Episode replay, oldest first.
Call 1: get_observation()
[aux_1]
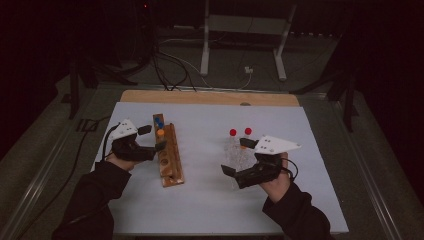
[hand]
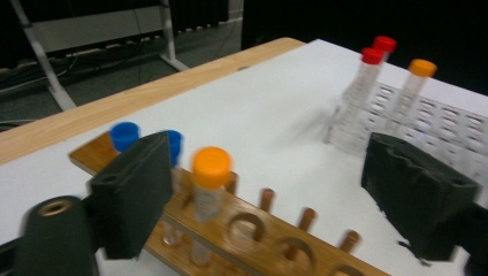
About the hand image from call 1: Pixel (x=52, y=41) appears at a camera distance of 52.8 inches.
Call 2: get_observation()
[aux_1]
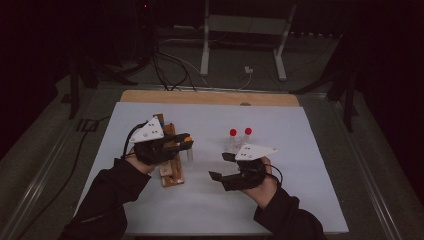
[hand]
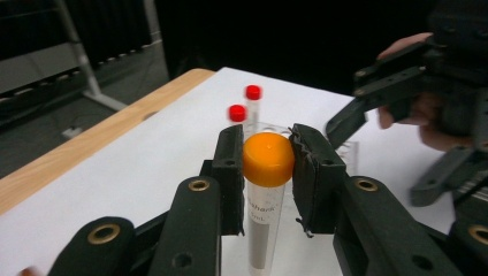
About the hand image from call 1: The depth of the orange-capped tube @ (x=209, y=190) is 5.1 inches.
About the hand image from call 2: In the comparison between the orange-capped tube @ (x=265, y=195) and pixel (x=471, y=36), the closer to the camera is the orange-capped tube @ (x=265, y=195).
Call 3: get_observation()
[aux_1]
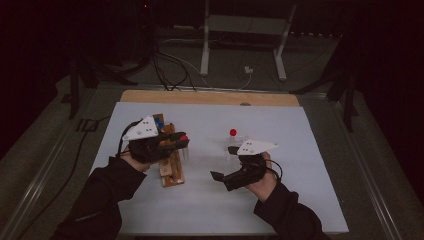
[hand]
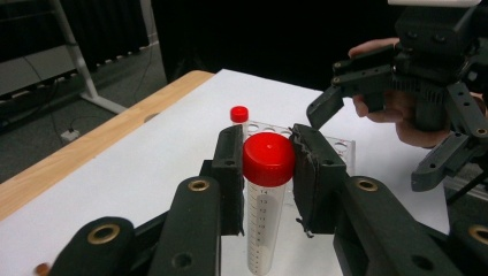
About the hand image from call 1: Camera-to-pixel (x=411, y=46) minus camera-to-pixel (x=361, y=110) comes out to 23.7 inches.
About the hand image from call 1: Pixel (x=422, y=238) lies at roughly 2.6 inches from the camera.
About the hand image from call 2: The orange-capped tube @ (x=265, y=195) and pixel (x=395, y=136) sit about 17.0 inches from each other.
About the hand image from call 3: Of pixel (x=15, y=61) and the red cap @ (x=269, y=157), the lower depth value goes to the red cap @ (x=269, y=157).
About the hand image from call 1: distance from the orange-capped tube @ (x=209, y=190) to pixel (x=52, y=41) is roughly 66.0 inches
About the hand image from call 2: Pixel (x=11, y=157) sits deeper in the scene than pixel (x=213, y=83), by 27.3 inches.
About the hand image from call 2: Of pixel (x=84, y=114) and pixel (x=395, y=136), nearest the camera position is pixel (x=395, y=136).
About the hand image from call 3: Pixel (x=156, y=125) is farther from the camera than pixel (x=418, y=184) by 12.7 inches.
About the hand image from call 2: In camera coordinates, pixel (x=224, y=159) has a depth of 3.1 inches.
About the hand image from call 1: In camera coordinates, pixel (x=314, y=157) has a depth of 12.4 inches.
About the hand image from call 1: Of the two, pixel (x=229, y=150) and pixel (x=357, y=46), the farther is pixel (x=357, y=46).
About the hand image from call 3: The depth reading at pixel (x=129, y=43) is 92.6 inches.
